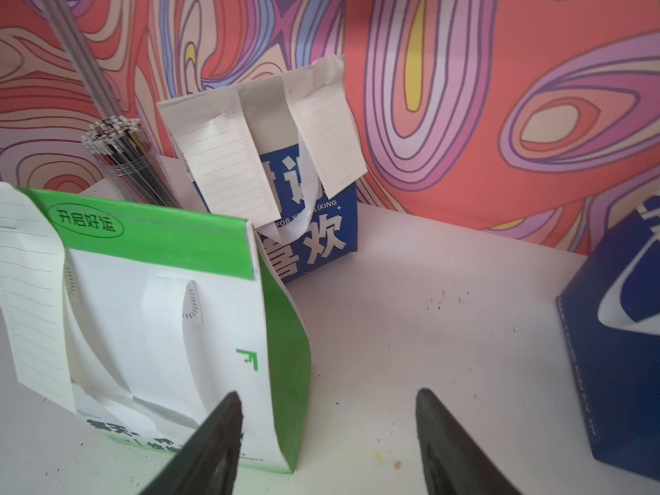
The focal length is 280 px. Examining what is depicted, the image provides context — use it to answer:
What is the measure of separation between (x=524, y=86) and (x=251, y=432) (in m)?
0.501

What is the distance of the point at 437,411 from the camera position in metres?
0.079

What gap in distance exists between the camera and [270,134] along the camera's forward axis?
0.313m

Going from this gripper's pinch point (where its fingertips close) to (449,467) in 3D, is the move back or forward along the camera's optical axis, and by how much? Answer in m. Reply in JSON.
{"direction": "back", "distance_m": 0.026}

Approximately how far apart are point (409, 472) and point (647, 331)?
23.9 cm

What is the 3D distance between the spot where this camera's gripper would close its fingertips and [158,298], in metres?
0.123

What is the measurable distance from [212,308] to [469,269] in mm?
413

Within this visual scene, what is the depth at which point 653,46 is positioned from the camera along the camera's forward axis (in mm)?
310

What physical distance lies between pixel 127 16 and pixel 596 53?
2.570 feet

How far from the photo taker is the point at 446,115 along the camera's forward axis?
44.1 centimetres

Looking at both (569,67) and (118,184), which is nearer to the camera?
(569,67)

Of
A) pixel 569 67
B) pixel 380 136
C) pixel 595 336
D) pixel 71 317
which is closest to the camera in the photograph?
pixel 71 317

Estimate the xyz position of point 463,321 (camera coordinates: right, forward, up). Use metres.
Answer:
(0.188, 0.388, -0.098)

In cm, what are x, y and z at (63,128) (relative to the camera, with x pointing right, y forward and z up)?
(-61.8, 64.4, 25.7)

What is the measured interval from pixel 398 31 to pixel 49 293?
1.585 ft

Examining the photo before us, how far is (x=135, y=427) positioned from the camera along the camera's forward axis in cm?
24.0

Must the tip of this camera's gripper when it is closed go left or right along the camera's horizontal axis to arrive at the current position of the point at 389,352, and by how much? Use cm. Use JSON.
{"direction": "right", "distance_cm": 7.7}

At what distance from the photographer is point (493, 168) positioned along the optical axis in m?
0.457

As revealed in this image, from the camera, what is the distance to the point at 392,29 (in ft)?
1.331

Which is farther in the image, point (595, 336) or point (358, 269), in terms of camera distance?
point (358, 269)

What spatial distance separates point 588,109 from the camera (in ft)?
1.201

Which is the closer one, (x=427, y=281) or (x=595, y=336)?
(x=595, y=336)

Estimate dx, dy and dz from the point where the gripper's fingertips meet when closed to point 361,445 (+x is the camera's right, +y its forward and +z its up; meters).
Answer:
(0.033, 0.201, -0.147)

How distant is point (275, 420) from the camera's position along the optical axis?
206 millimetres

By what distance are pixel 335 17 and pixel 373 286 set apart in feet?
1.286

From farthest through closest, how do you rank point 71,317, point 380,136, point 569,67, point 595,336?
point 380,136 > point 569,67 > point 595,336 > point 71,317

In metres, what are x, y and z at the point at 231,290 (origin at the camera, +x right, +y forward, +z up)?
(-0.056, 0.157, -0.023)
